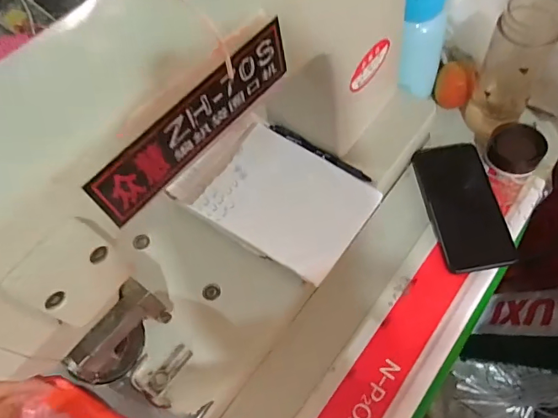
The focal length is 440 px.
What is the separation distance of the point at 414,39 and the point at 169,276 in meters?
0.38

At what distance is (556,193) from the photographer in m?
0.94

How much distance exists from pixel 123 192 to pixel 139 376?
0.21 meters

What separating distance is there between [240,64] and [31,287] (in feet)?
0.59

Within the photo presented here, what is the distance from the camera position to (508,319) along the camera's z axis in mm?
950

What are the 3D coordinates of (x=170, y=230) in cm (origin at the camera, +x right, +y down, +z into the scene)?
(-11.2, 2.4, 47.2)

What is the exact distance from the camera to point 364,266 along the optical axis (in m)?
0.49

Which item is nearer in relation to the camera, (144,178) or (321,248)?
(144,178)

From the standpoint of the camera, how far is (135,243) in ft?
1.56

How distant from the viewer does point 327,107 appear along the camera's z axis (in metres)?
0.44

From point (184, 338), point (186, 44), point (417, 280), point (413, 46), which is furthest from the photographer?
point (413, 46)

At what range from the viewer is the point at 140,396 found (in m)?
0.39

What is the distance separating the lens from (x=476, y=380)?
103.1 centimetres

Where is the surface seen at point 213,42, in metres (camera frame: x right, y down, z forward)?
(-0.038, -0.098, 0.279)

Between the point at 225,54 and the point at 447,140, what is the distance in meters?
0.36

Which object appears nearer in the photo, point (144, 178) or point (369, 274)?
point (144, 178)

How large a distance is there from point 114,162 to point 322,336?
287mm

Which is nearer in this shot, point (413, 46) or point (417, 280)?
point (417, 280)

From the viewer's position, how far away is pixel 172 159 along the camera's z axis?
0.29m

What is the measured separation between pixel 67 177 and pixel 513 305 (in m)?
1.02

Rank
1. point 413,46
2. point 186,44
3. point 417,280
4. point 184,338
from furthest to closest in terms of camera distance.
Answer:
point 413,46 > point 417,280 > point 184,338 > point 186,44

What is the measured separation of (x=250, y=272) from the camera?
44.3cm

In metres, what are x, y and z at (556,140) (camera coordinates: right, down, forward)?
(0.357, -0.088, 0.538)
